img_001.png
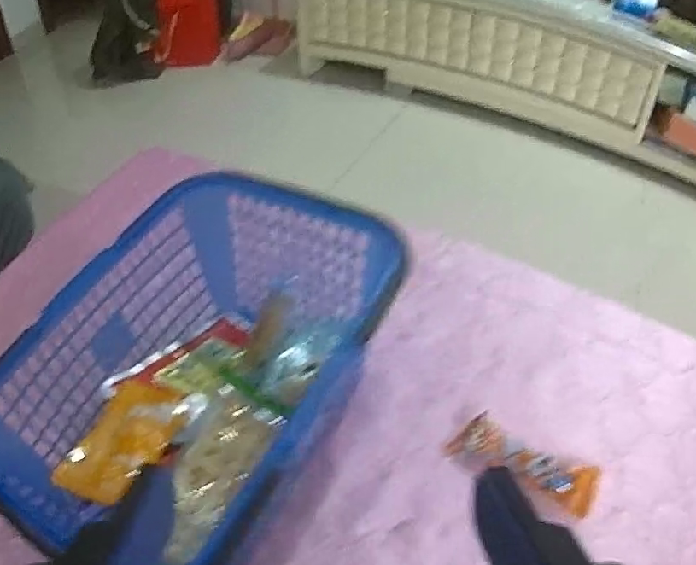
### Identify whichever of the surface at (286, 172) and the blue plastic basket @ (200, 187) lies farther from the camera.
Farther: the surface at (286, 172)

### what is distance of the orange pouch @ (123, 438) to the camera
It's about 11.4 inches away.

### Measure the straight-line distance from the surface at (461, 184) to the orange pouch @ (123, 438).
That's roughly 45.5 inches.

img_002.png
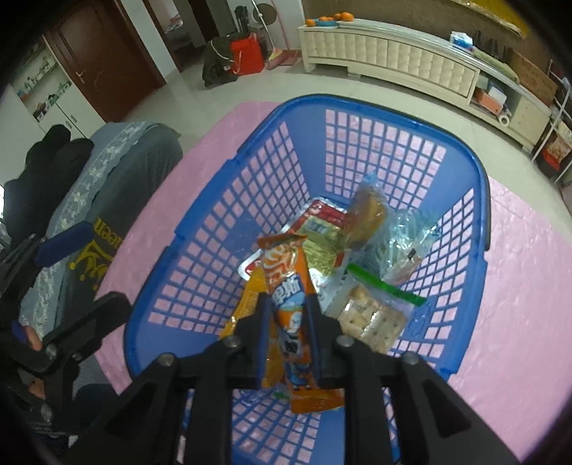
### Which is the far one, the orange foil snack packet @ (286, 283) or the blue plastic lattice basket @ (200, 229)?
Probably the blue plastic lattice basket.

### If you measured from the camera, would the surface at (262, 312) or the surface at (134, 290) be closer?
The surface at (262, 312), by the look of it.

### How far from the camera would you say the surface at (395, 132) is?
The camera is 5.8 inches from the surface at (395, 132).

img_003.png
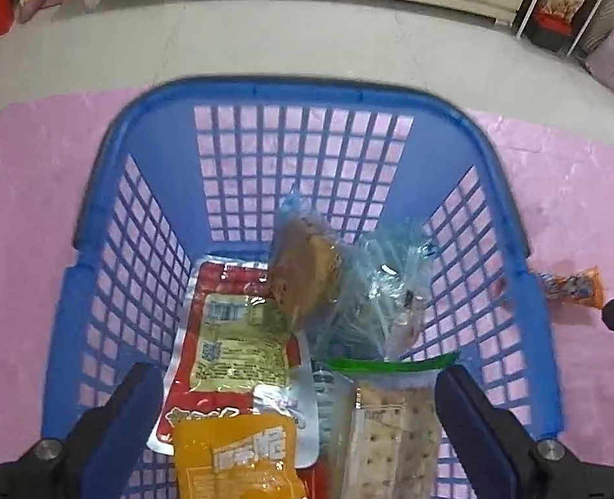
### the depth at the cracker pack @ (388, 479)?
The camera is 6.3 inches from the cracker pack @ (388, 479).

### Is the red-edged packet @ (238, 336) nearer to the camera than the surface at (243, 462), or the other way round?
That's the surface at (243, 462).

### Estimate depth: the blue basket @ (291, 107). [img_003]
It's 7.3 inches away.

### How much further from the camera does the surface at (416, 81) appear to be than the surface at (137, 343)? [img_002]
by 30.0 inches

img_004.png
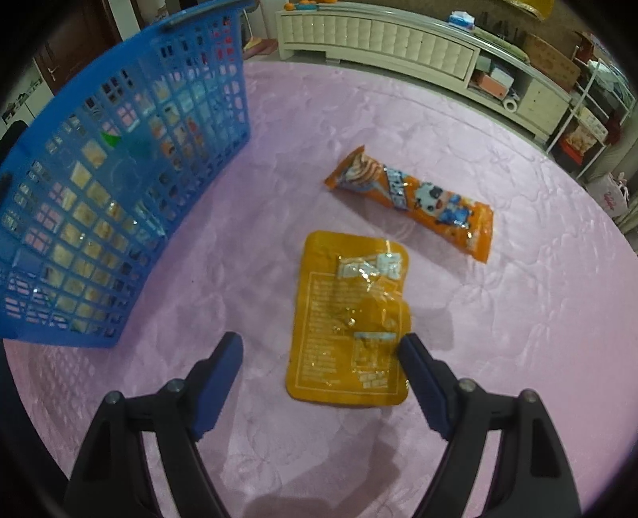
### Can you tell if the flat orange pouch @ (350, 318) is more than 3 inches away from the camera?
yes

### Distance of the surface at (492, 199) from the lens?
Depth: 6.3 inches.

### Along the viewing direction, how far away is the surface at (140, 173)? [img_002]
It's roughly 18.9 inches from the lens.

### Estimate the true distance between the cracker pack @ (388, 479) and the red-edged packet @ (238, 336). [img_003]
I'd say 4.6 inches.

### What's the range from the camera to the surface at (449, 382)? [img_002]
That's 5.9 inches.

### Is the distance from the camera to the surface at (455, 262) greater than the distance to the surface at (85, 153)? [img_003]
no

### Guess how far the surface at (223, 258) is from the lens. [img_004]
Depth: 5.8 inches.

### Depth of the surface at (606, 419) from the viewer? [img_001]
Around 14.6 inches.

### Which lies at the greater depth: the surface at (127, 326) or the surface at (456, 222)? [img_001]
Farther: the surface at (456, 222)

